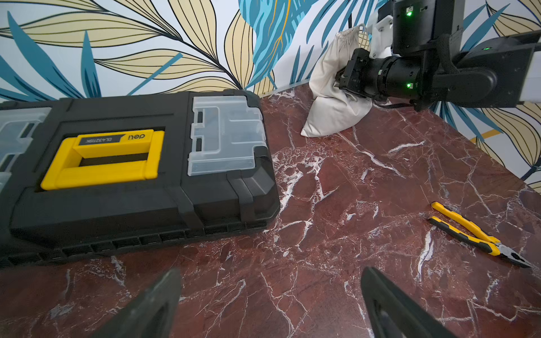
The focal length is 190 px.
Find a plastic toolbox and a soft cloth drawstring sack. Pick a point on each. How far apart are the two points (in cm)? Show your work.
Plastic toolbox: at (117, 210), depth ~ 20.9 cm
Soft cloth drawstring sack: at (324, 99), depth ~ 43.7 cm
Difference across the image ~ 35.1 cm
Depth difference = 43.7 - 20.9 = 22.8 cm
Total distance = sqrt(difference across the image**2 + depth difference**2) = sqrt(35.1**2 + 22.8**2) = 41.9 cm
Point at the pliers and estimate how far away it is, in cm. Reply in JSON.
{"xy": [492, 247], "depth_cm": 37.2}
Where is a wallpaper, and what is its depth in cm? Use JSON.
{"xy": [146, 43], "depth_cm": 38.0}
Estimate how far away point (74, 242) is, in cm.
23.8
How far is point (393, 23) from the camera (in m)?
0.260
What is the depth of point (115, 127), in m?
0.254
